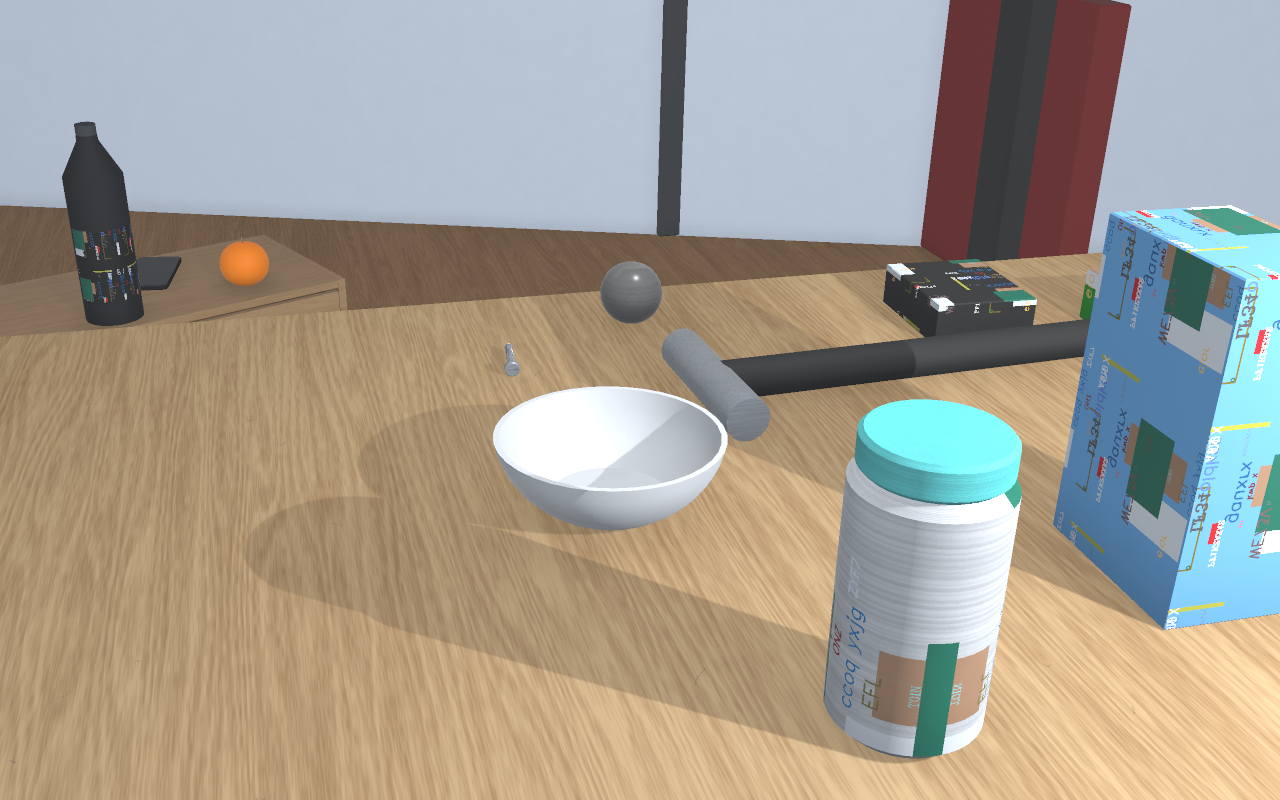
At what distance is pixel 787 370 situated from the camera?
0.770 meters

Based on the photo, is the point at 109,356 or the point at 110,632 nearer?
the point at 110,632

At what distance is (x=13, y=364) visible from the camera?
80.1 cm

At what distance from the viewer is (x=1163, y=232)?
1.809ft

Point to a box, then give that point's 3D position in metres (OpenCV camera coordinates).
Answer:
(1181, 417), at (0.229, 0.007, 0.542)

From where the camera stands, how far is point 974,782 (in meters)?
0.475

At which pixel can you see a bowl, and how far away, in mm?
(610, 454), 689 mm

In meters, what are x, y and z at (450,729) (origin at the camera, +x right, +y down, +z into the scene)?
(-0.073, 0.127, 0.495)

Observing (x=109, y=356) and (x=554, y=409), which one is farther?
(x=109, y=356)

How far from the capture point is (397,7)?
3.908 meters

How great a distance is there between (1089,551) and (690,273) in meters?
3.223

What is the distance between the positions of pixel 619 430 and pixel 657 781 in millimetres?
254

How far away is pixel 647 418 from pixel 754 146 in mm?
3428

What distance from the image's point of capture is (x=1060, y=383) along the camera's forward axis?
811 mm

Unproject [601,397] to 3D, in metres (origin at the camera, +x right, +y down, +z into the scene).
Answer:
(-0.021, -0.001, 0.693)

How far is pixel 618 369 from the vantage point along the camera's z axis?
2.675 ft

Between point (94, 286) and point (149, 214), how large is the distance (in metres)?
2.387

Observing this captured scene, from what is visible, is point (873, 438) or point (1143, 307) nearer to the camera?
point (873, 438)

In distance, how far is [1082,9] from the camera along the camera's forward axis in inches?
125.09
